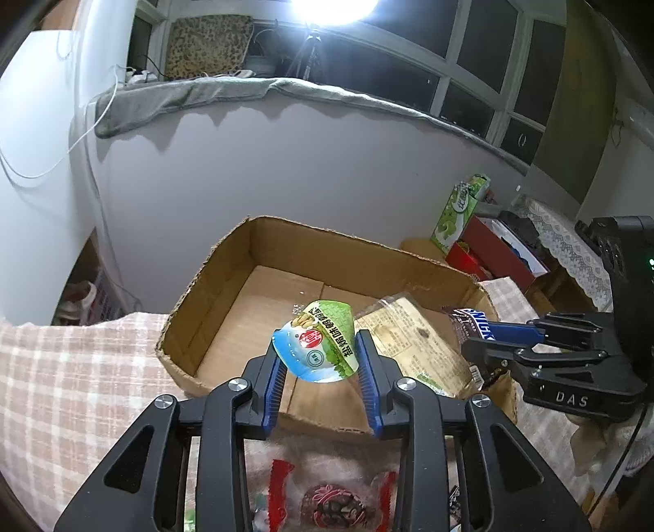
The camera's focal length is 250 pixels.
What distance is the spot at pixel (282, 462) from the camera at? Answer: 0.123 m
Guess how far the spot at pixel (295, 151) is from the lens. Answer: 0.536 m
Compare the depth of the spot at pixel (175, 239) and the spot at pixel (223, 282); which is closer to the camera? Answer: the spot at pixel (223, 282)
